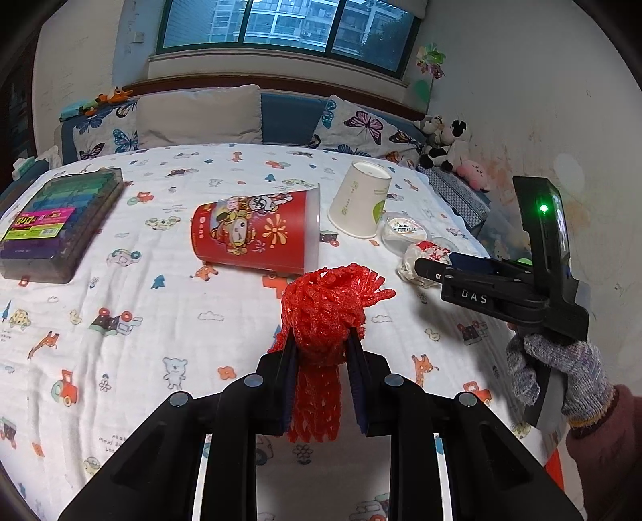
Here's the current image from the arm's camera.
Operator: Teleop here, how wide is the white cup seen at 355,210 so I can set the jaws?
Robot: ~60 millimetres
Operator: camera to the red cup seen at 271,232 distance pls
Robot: ~191 millimetres
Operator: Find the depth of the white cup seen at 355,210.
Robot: ~293 millimetres
